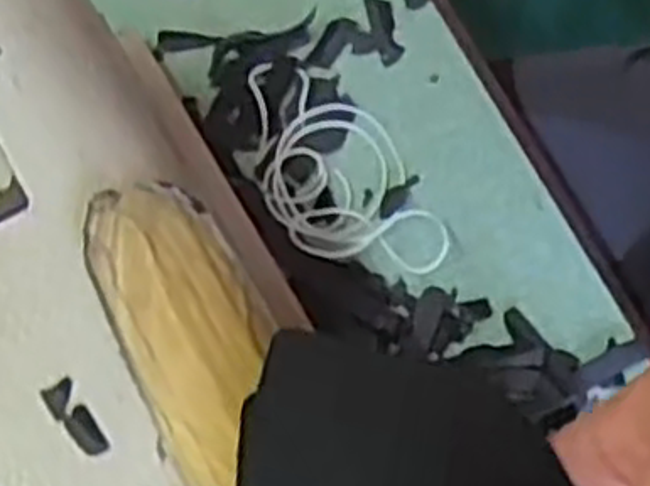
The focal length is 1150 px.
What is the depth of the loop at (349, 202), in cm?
48.9
